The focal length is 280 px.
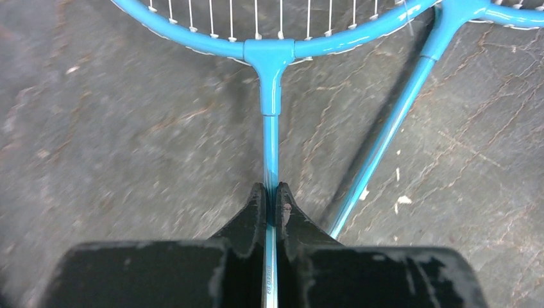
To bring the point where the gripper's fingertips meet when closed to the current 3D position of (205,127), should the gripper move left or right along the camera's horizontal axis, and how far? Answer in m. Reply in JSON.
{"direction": "left", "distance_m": 0.038}

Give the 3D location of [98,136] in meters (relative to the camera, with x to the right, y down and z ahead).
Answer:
(-0.107, -0.011, 0.165)

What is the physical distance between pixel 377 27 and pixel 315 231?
84 mm

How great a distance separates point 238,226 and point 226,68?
0.091m

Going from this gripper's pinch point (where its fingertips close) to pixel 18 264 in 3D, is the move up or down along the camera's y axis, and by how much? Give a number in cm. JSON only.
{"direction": "down", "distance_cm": 6.2}

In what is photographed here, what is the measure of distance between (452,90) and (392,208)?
0.072 metres

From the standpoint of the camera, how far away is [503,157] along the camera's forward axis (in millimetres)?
151

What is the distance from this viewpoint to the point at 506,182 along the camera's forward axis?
0.155m

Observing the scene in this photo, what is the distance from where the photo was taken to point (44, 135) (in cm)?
16.8

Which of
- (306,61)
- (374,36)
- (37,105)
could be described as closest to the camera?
(374,36)

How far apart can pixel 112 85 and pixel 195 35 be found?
2.73 inches

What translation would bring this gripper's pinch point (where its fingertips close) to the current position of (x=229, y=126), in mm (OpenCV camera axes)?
(-25, -35, 8)

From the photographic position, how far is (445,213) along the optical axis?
6.45 inches

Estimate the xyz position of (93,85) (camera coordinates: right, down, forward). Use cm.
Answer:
(-10.3, -3.9, 15.5)

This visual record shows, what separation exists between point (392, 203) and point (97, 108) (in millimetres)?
182

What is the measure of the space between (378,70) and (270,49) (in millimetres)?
61

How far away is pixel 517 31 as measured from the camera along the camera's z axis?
0.131 meters

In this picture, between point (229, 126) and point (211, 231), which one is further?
point (211, 231)

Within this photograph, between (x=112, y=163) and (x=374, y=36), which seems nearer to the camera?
(x=374, y=36)

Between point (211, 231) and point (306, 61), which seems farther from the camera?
point (211, 231)

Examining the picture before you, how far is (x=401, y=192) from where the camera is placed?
0.162 metres

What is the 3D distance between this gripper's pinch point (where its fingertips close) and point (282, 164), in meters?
0.019

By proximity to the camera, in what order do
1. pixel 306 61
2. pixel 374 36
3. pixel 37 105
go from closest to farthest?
pixel 374 36, pixel 306 61, pixel 37 105

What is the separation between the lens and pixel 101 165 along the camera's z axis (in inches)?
6.76

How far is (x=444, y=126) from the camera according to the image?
0.148 metres

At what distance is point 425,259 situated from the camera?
1.28 inches

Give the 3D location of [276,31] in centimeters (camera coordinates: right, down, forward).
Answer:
(0.0, -6.2, 13.9)
